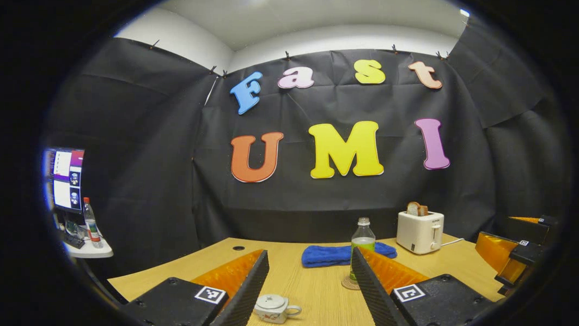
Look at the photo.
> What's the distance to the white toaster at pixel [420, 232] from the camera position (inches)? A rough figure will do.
16 in
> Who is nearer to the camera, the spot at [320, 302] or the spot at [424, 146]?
the spot at [320, 302]
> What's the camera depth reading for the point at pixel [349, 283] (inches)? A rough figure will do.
13 in
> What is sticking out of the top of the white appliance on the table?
Slices of bread.
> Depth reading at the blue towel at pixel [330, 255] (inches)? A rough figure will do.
19 in
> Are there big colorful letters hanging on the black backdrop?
Yes, large colorful letters are hanging on the black backdrop.
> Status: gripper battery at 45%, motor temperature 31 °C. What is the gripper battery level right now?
The gripper battery is at 45%.
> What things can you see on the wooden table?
I can see a toaster, a bottle with a green label, a blue cloth and a small whitish object with a handle on the table.
